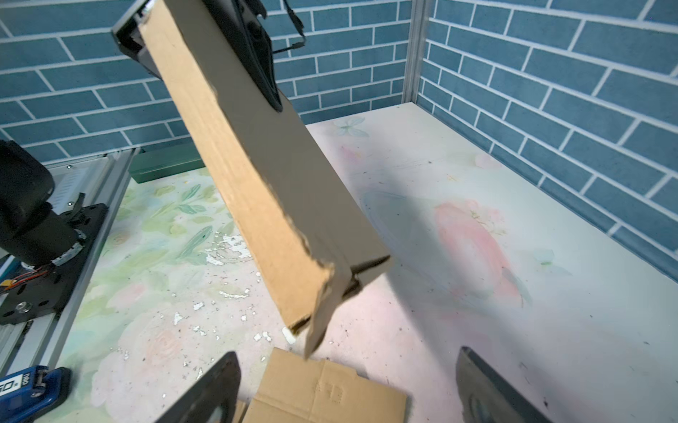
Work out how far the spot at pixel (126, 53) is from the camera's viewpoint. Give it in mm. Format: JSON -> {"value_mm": 186}
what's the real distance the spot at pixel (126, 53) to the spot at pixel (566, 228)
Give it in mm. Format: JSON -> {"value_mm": 544}
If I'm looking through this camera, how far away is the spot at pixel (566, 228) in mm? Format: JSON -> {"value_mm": 360}
